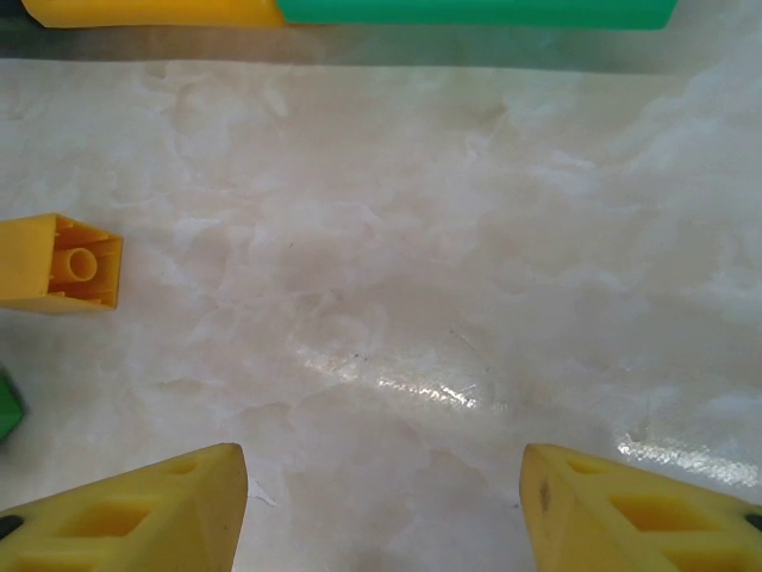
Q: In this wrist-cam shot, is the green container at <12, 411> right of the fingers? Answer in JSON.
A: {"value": false}
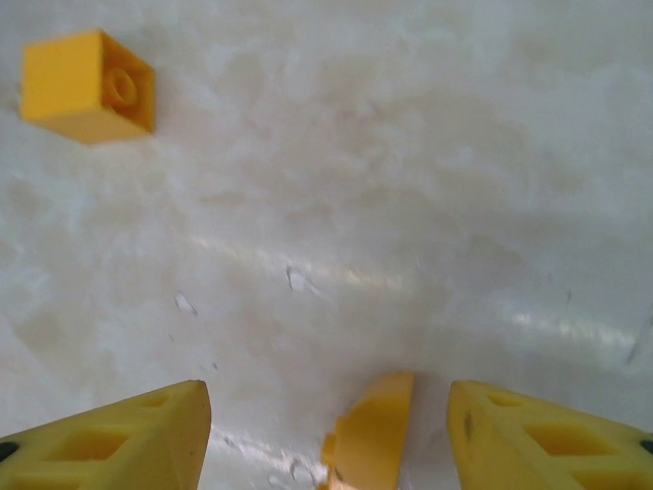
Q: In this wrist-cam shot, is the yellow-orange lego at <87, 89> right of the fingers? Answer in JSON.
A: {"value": false}
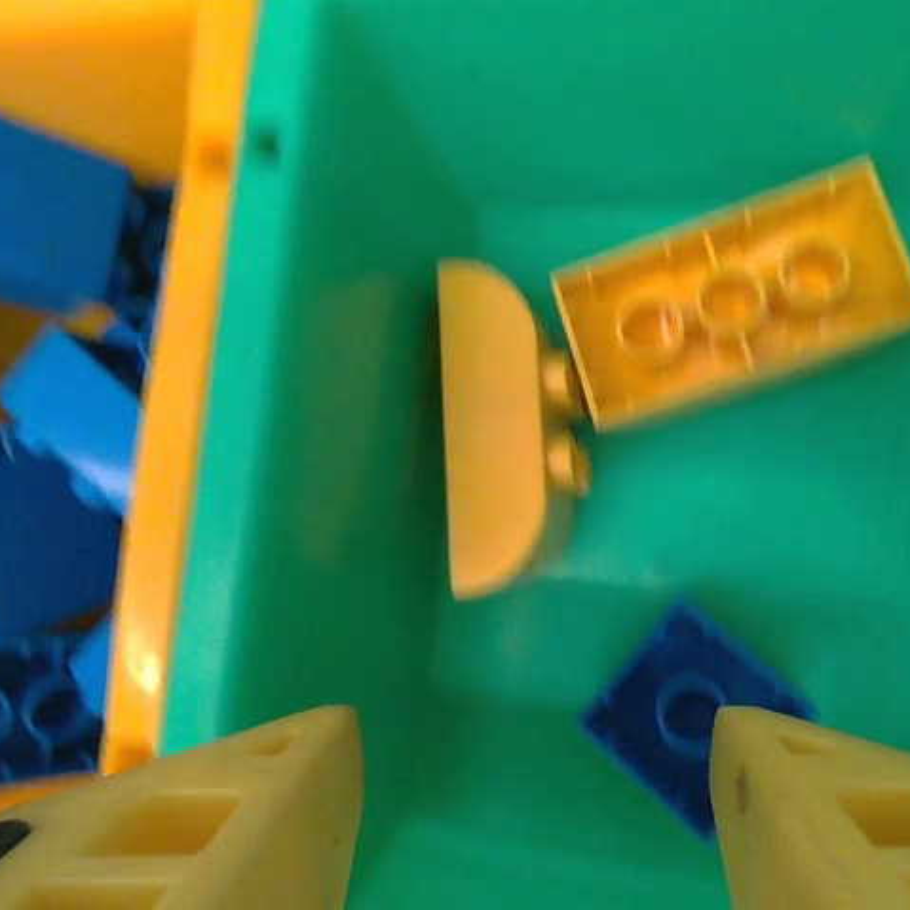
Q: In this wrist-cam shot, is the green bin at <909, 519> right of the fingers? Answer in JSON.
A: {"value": true}
